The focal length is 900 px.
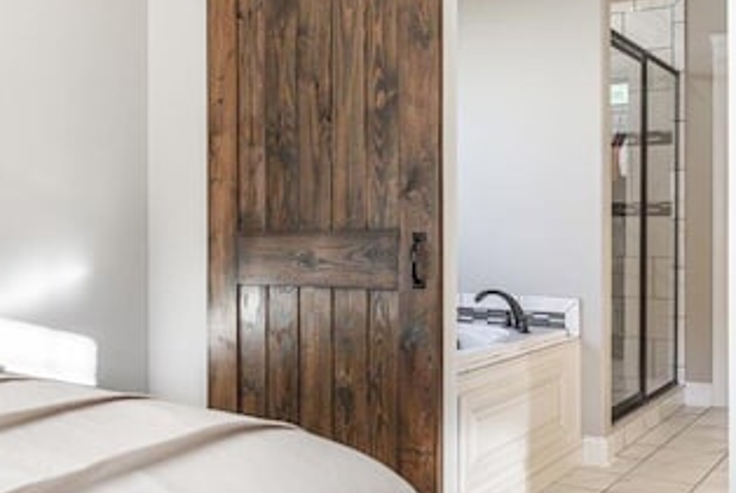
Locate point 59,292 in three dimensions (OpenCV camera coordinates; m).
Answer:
(-1.06, 0.16, 3.10)

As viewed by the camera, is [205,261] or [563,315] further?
[563,315]

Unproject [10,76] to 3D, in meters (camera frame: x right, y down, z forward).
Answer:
(-1.16, -0.55, 2.91)

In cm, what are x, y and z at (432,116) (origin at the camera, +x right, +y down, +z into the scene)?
(19, -39, 272)

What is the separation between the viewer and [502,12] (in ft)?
14.4

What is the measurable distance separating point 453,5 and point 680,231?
126 inches

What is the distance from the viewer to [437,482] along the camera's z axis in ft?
8.95

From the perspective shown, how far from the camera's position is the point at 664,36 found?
18.2 ft

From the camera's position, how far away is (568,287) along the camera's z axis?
428 cm

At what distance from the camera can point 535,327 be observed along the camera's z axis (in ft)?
13.8

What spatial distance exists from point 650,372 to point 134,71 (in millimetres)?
3257

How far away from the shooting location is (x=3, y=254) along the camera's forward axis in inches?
114

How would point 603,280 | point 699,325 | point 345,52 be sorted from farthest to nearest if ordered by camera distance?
point 699,325
point 603,280
point 345,52

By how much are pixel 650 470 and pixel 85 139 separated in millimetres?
2795

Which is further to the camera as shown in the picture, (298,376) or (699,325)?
(699,325)

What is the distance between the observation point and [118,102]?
331 cm

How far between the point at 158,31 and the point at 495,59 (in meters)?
1.75

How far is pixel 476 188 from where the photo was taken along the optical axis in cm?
449

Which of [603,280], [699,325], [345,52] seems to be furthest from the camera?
[699,325]

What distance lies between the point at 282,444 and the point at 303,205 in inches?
78.3

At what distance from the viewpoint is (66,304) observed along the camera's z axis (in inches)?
123

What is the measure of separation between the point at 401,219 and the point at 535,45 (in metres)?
1.90
